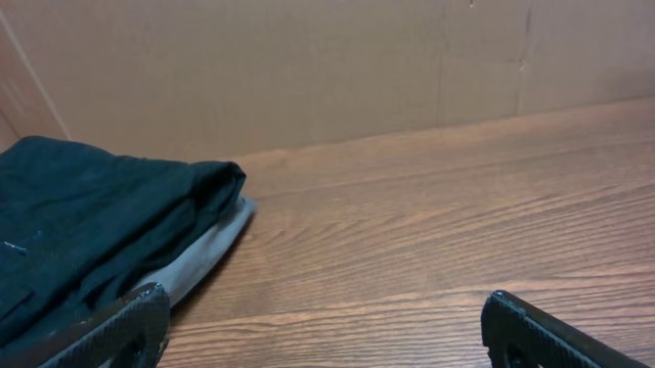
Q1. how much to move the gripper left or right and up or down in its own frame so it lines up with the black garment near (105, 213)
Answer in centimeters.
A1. Go 20.2 cm left and 8.2 cm down.

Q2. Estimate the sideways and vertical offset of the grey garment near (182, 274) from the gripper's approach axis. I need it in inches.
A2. It's 5.0 in left and 4.9 in down in the gripper's frame.

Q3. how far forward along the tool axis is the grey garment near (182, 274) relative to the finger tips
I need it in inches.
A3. Around 6.0 in forward.

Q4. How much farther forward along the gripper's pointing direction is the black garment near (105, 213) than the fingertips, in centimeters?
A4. About 18.6 cm along the axis.

